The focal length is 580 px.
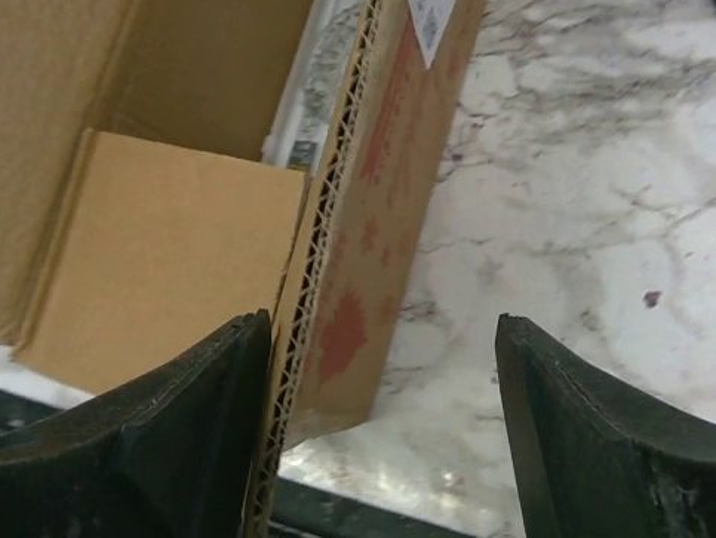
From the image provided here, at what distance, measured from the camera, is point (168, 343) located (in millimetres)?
230

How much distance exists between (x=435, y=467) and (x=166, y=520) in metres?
0.249

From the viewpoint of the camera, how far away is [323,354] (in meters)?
0.258

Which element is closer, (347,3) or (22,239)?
(22,239)

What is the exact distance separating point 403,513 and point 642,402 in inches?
10.29

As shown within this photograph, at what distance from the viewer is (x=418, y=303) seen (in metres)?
0.339

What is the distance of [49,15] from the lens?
25.2cm

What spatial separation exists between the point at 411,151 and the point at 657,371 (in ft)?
0.555

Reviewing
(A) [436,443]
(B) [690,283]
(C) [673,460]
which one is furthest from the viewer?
(A) [436,443]

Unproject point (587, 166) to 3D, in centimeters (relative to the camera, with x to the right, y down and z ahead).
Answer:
(12.9, -5.8, 31.6)

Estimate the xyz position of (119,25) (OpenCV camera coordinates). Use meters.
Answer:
(-0.108, -0.110, 0.269)

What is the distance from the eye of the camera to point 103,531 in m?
0.074

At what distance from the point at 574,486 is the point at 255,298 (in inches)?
5.90

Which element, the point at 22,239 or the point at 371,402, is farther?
the point at 371,402

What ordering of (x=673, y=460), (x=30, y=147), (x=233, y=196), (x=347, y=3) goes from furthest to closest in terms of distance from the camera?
(x=347, y=3) → (x=30, y=147) → (x=233, y=196) → (x=673, y=460)

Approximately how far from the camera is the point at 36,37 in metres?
0.250

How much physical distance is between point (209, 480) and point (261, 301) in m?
0.112

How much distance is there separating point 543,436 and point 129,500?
0.071 m

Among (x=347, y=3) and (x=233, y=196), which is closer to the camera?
(x=233, y=196)

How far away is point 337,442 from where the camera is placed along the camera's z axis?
1.123 feet

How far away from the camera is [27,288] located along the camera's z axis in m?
0.258

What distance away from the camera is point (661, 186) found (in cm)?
29.9

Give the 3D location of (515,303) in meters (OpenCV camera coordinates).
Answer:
(0.088, 0.019, 0.318)
